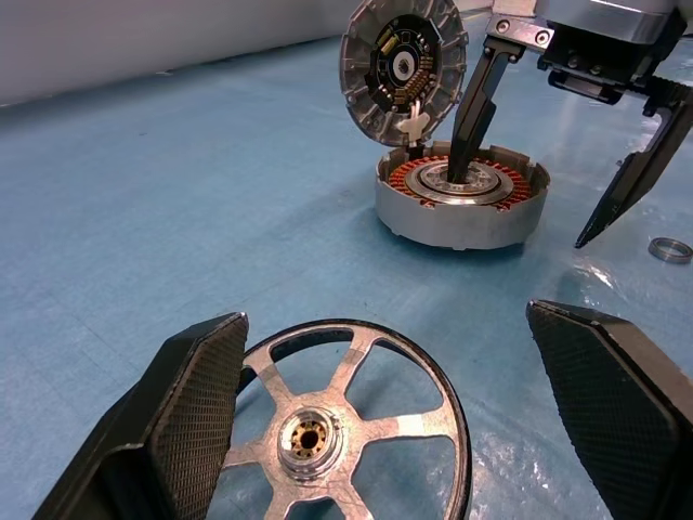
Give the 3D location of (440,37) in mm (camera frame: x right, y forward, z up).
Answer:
(51, 248, 138)

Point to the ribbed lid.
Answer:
(404, 70)

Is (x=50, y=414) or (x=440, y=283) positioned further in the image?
(x=440, y=283)

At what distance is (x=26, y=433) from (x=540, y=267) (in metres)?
0.24

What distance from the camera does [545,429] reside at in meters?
0.16

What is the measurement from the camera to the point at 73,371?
176 millimetres

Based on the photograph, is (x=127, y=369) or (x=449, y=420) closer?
(x=449, y=420)

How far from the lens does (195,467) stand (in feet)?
0.24

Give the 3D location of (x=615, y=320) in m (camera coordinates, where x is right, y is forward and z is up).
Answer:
(0.050, 0.081, -0.009)

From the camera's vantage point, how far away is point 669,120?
182 mm

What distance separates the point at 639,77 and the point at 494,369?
0.453ft

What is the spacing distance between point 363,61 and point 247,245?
12.4cm

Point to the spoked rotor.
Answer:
(310,439)

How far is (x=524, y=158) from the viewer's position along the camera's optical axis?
25.6cm

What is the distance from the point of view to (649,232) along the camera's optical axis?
263 millimetres

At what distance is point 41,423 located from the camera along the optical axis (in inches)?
6.19

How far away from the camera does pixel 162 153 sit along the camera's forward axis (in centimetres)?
34.7

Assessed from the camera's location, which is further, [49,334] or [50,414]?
[49,334]

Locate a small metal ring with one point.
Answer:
(671, 250)

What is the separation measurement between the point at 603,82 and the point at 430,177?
3.74 inches
